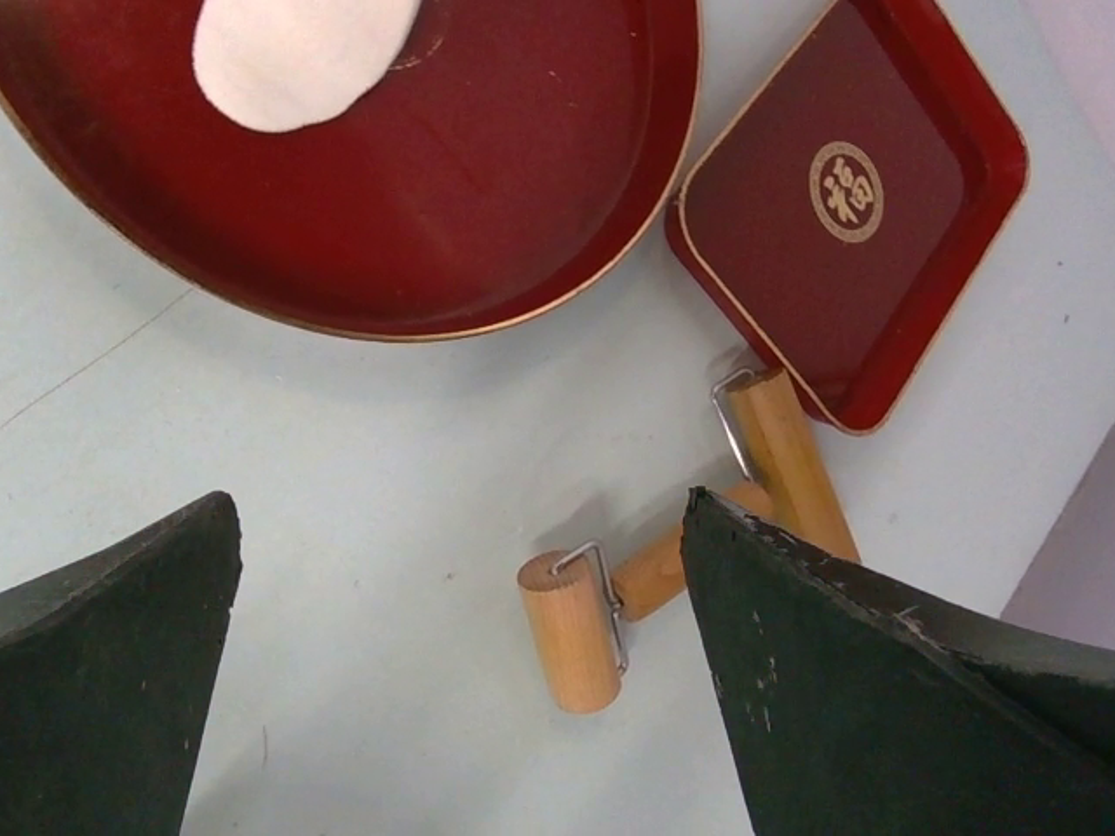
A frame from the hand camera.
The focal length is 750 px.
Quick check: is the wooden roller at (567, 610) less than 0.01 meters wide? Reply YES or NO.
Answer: NO.
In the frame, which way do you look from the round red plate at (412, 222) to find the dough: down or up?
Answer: up
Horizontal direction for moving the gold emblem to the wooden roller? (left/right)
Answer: left
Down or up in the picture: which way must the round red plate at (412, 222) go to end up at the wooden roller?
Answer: down
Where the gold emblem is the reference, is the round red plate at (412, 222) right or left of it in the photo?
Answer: left
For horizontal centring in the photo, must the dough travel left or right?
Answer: right
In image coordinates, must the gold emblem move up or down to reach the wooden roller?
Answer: down
